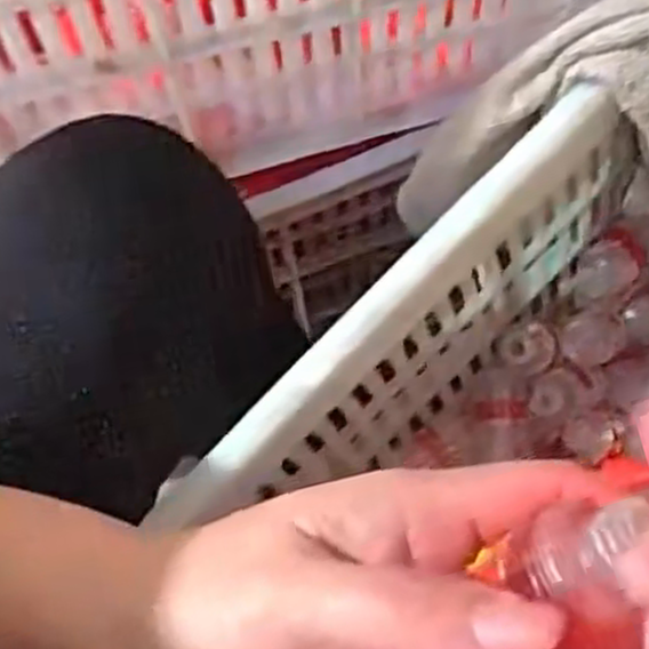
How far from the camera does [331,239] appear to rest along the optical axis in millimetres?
637

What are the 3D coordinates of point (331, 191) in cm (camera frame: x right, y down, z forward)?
(0.5, -8.2, 56.8)

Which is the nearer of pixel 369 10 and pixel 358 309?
pixel 358 309

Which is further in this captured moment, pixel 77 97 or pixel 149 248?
pixel 77 97

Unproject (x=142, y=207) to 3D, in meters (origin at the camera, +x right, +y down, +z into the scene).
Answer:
(-0.080, -0.051, 0.411)

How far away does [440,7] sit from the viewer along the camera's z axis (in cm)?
49.1

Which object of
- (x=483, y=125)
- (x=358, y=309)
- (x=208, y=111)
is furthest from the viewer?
(x=208, y=111)

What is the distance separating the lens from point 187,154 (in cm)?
41.4

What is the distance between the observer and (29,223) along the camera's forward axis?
0.398 meters

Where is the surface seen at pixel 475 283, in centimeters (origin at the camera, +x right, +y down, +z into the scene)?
(7.7, -2.1, 46.2)

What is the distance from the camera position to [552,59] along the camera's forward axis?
42.4 cm

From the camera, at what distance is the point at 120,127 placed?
409 mm

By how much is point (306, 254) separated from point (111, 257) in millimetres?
246

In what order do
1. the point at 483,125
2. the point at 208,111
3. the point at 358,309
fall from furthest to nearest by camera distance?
the point at 208,111 → the point at 483,125 → the point at 358,309

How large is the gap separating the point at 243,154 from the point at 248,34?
0.301ft

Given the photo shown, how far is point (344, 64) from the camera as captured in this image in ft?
1.670

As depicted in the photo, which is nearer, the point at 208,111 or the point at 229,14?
the point at 229,14

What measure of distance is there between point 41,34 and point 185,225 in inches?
4.56

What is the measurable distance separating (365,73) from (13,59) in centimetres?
18.6

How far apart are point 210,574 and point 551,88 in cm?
31.7

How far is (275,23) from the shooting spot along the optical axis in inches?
18.45

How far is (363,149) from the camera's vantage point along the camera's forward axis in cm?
55.6
